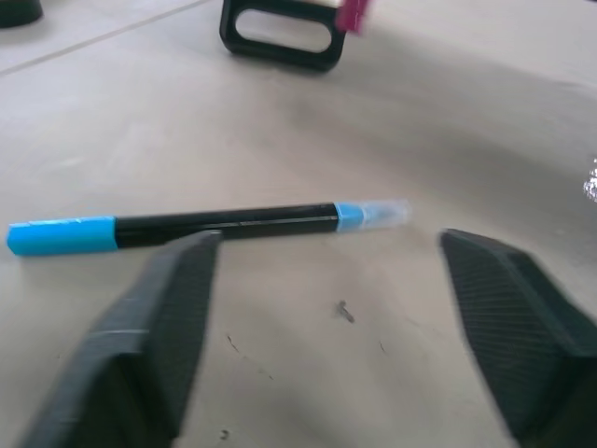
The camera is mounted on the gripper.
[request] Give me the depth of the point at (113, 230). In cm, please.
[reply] 11.6
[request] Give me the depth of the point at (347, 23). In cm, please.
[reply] 19.8
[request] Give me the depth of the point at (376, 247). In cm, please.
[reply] 13.5
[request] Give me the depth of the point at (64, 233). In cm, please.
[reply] 11.3
